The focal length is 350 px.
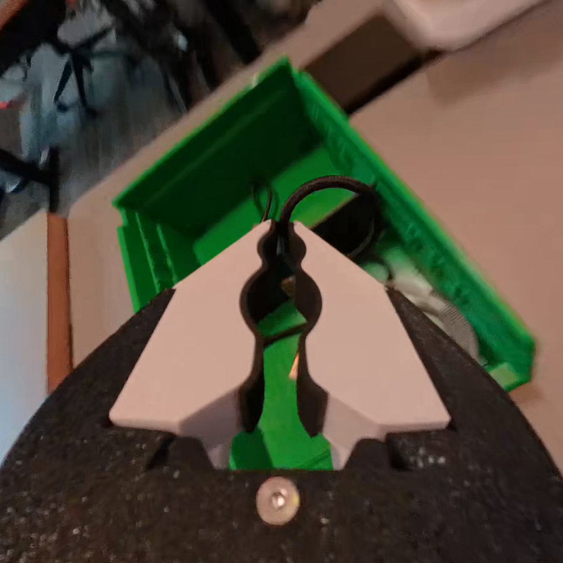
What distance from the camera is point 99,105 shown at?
2105 millimetres

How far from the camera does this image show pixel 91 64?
2.126m

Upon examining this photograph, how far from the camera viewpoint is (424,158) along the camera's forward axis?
12.40 inches

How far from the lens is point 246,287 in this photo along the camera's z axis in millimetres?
98

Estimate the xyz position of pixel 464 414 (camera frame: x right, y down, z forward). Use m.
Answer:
(0.035, 0.025, 0.067)

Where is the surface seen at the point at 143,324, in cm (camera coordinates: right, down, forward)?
(-3.4, 1.0, 8.6)

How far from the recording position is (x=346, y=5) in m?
0.410

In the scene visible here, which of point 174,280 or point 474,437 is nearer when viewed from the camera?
point 474,437

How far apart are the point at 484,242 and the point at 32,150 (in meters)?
2.902

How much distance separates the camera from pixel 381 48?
14.56 inches

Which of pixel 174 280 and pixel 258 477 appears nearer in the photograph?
pixel 258 477

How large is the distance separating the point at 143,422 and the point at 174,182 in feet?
1.024

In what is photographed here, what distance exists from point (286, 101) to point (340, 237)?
0.142 metres

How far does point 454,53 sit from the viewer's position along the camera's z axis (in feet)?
1.081

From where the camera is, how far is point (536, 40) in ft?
0.976

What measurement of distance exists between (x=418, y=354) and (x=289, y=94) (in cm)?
29.9

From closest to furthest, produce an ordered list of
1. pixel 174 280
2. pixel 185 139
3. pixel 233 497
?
1. pixel 233 497
2. pixel 185 139
3. pixel 174 280
